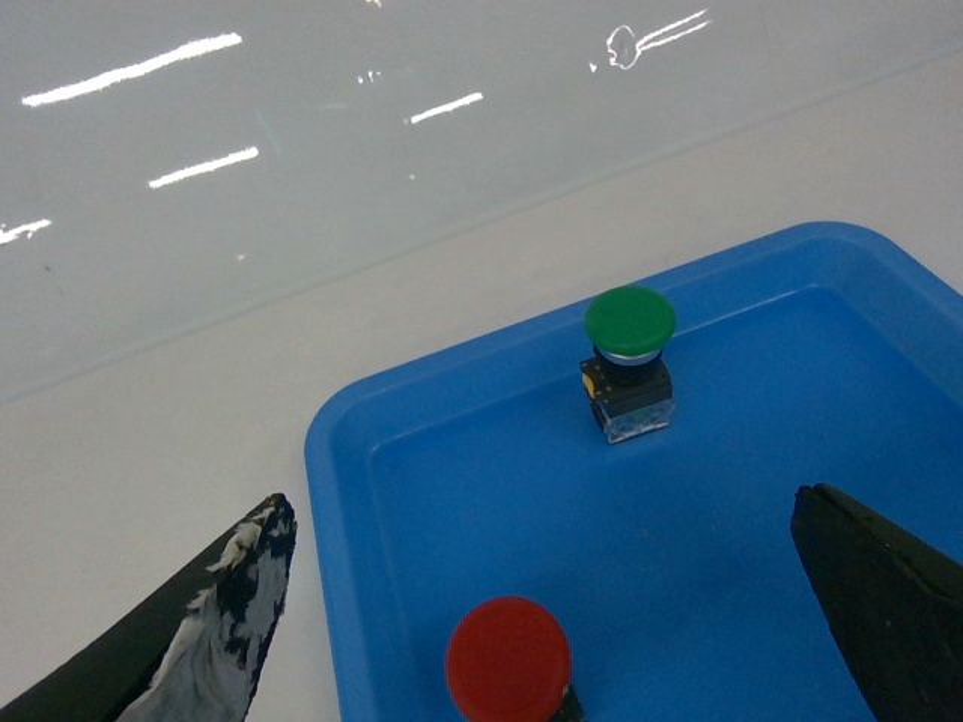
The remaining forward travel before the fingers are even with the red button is 35 millimeters.
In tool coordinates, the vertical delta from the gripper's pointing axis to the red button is 93 millimeters down.
